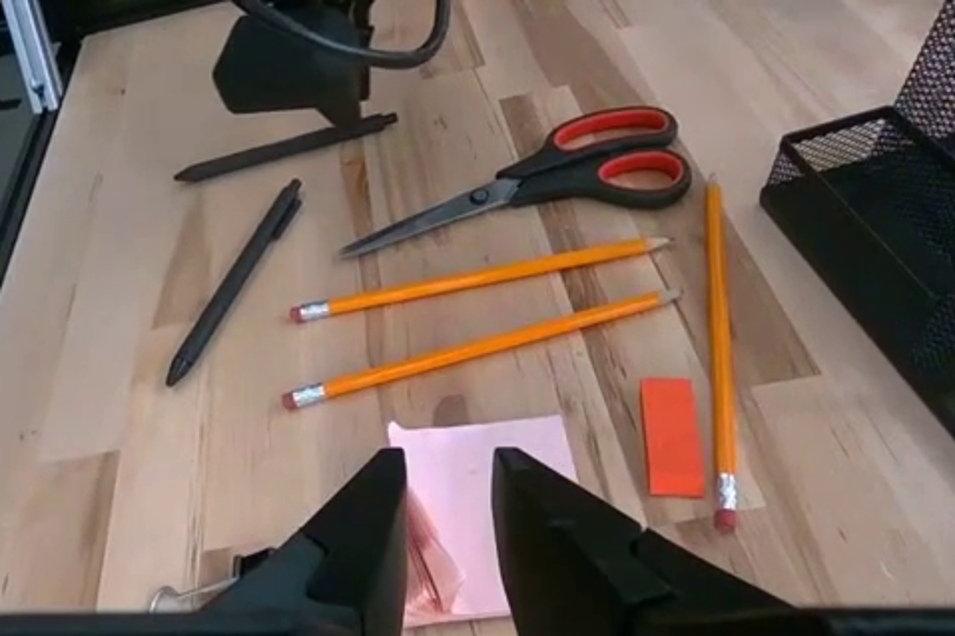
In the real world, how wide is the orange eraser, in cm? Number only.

2.0

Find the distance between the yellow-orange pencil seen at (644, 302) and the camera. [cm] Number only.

29.3

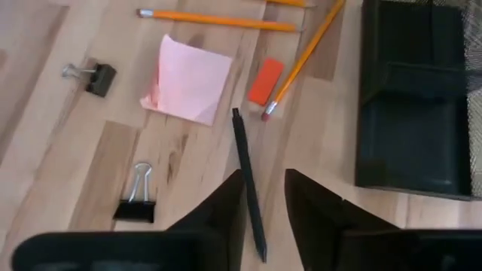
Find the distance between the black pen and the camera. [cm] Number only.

24.2

